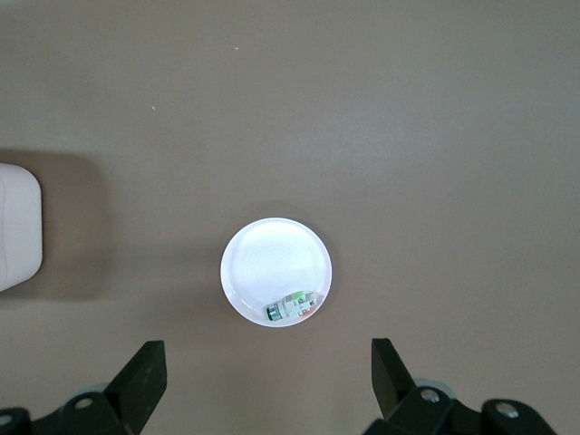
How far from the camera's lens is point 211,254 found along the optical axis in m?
0.60

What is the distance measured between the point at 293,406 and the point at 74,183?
0.54 metres

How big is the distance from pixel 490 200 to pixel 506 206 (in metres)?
0.03

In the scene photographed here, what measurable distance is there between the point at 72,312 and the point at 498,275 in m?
0.74

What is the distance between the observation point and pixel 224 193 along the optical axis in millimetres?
587

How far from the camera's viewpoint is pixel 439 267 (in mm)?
591

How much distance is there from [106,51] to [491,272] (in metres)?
0.74

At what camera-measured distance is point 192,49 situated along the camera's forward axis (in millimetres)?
567

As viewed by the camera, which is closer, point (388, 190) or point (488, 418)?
point (488, 418)

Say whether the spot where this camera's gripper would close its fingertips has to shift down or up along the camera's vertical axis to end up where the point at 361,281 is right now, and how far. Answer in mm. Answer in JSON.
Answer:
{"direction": "down", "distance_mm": 46}

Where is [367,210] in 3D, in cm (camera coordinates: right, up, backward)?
(12.6, 1.4, -58.5)

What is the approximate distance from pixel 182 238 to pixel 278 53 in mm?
344

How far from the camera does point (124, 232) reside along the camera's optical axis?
59.7 centimetres

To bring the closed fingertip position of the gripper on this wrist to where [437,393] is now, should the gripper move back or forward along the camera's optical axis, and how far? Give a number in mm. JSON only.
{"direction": "back", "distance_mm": 61}

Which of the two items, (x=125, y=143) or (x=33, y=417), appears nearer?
(x=125, y=143)

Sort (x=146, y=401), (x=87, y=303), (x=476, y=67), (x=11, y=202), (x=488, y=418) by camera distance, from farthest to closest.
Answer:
(x=87, y=303)
(x=476, y=67)
(x=11, y=202)
(x=146, y=401)
(x=488, y=418)

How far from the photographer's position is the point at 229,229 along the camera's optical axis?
0.59 metres

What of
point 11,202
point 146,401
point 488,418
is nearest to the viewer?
point 488,418

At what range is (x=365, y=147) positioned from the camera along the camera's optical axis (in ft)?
1.89

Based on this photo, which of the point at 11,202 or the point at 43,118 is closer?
the point at 11,202

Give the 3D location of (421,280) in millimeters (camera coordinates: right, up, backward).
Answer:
(220, -104, -593)

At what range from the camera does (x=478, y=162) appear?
57.4 cm

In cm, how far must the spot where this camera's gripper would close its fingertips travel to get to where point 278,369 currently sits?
49.3

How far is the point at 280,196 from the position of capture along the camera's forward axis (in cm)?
58.6

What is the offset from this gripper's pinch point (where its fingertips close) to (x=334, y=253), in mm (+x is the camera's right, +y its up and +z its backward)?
(83, 2, -428)

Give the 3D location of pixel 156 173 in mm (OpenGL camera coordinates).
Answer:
(-228, 76, -587)

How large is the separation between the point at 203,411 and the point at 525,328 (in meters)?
0.58
